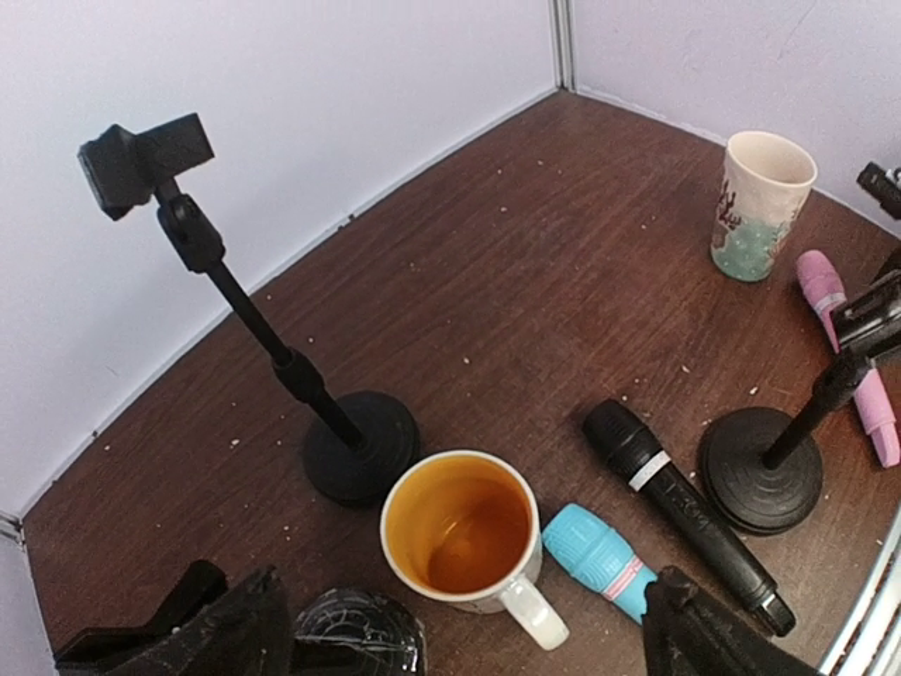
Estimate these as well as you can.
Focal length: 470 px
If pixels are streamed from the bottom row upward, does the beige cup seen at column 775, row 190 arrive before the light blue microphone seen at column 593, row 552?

No.

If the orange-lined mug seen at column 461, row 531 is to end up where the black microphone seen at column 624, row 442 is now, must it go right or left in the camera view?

Right.

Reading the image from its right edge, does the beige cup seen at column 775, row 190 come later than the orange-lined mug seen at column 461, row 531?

No.

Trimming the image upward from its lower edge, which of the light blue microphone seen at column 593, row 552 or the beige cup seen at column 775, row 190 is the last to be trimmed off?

The beige cup.

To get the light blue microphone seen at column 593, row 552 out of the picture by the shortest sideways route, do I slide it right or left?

Right.

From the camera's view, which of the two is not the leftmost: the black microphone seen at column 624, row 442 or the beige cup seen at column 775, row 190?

The beige cup.

